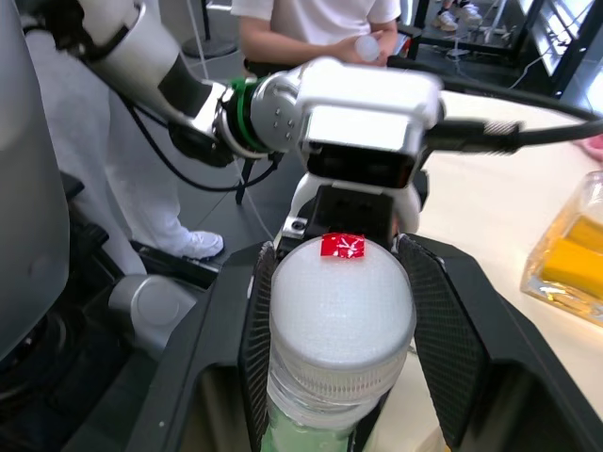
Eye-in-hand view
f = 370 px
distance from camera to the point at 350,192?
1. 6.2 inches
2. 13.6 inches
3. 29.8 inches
1. 6.2 inches
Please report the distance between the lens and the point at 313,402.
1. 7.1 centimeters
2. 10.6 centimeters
2. 10.6 centimeters
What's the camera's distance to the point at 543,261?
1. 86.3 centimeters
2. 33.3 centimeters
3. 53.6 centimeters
2. 33.3 centimeters
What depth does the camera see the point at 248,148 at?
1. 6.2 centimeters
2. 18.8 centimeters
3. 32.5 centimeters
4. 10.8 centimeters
3. 32.5 centimeters
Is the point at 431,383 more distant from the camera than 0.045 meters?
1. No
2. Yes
2. Yes
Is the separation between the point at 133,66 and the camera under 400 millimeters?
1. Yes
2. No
1. Yes
